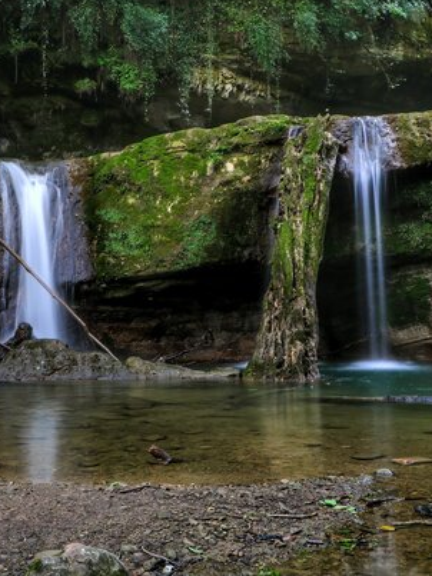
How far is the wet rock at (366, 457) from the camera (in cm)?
360.5
